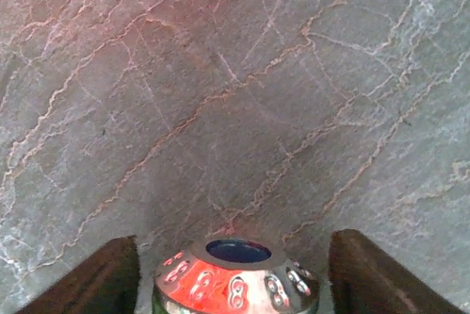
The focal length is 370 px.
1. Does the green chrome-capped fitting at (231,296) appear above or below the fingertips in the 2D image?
below
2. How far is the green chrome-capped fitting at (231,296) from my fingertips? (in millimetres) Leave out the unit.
22
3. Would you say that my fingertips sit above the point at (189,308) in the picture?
yes
